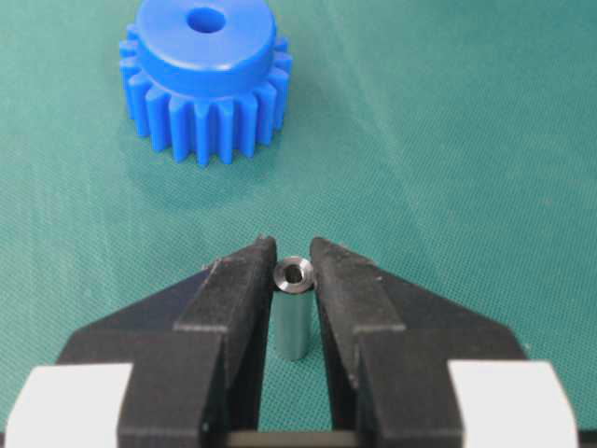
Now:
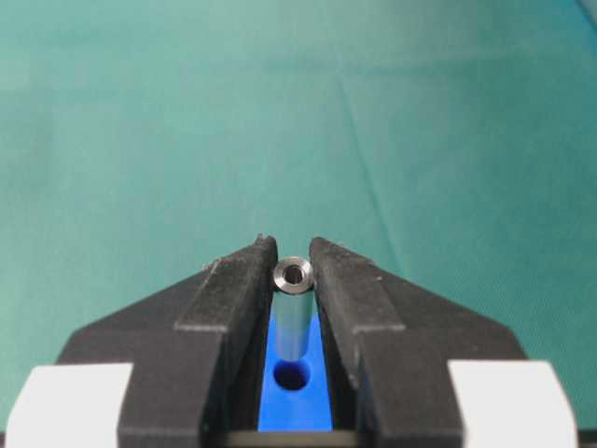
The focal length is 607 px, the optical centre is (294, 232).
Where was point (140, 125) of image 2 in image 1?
out of view
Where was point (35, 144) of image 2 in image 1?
out of view
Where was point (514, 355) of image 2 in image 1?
on the gripper
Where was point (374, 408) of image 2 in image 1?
on the gripper
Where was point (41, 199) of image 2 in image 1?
out of view
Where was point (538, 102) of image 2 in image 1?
out of view
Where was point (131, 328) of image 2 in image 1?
on the gripper
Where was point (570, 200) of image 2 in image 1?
out of view
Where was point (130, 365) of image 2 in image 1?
on the gripper
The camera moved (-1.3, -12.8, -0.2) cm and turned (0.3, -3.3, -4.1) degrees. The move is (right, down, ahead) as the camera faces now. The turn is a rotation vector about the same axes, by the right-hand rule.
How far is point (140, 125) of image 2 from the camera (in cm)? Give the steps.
Same point in image 1: out of view, so can't triangulate
Estimated depth ≈ 32.8 cm
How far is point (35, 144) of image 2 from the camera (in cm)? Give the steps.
Same point in image 1: out of view, so can't triangulate
Estimated depth ≈ 31.5 cm
